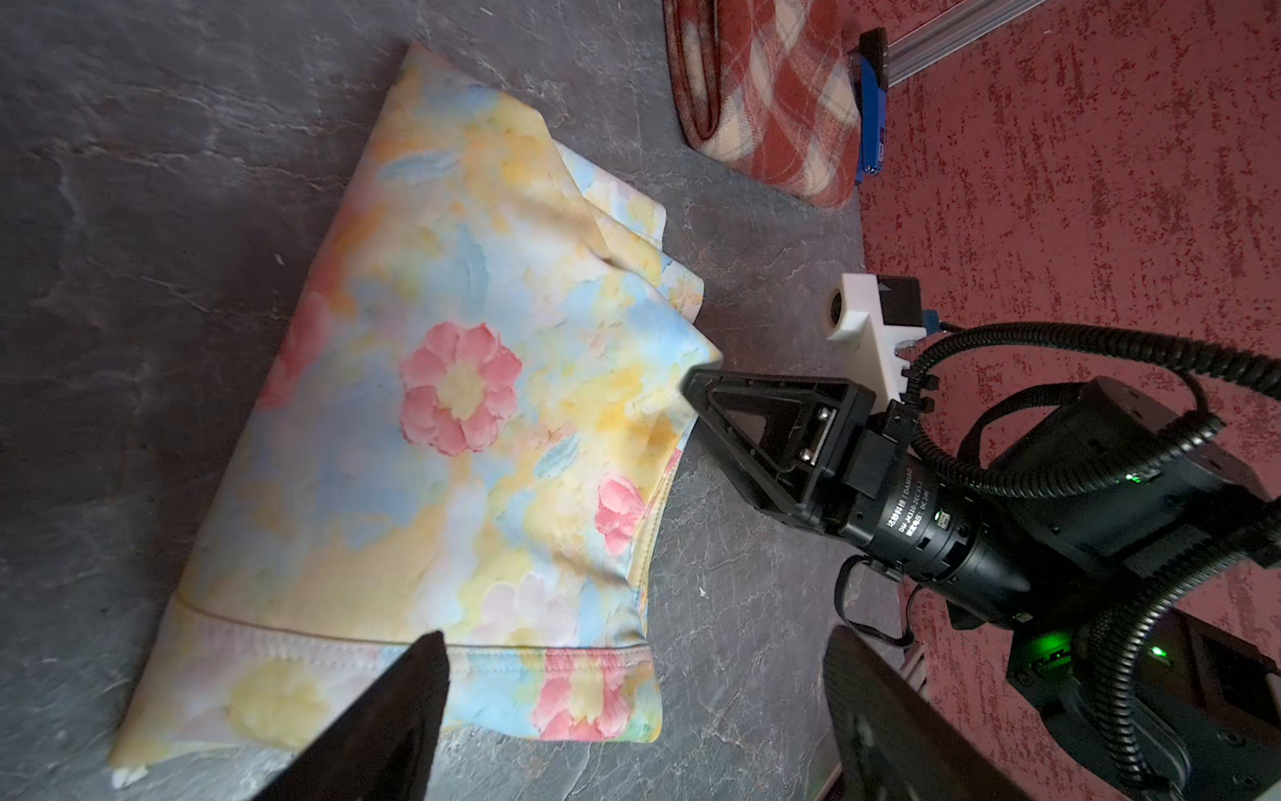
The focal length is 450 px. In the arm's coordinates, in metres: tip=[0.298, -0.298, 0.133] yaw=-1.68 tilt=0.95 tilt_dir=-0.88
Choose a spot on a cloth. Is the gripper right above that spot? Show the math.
Cloth: pixel (447, 482)
Going straight down, the gripper lands at: (466, 592)
Offset right in the picture ≈ -0.007 m
Offset up in the picture ≈ 0.033 m
Picture right, in the arm's axes = (cos(yaw), sin(yaw)) = (cos(-1.68), sin(-1.68)) = (-0.109, -0.994)
Picture up, in the arm's axes = (-sin(yaw), cos(yaw)) = (0.994, -0.109)
Move = offset right × picture right + offset up × picture up = -0.007 × (-0.109, -0.994) + 0.033 × (0.994, -0.109) = (0.034, 0.003) m
New position = tip + move = (0.298, -0.298) + (0.034, 0.003) = (0.332, -0.295) m
Distance to move = √(0.034² + 0.003²) = 0.034 m
Lined up (within 0.02 m)? 0.034 ≥ 0.02, so no
